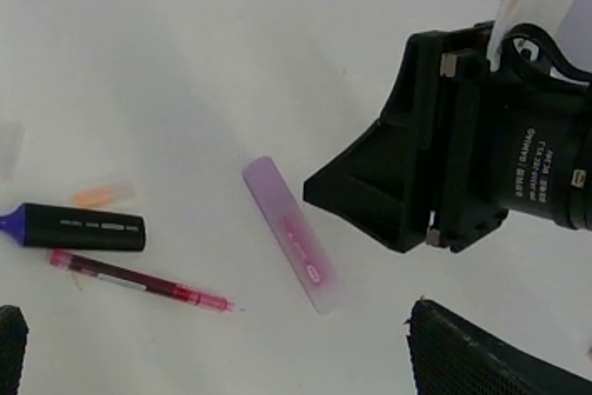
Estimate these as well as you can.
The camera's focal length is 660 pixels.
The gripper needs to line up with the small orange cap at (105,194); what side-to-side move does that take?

left by 2.8 in

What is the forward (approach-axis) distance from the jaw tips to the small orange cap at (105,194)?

8.2 in

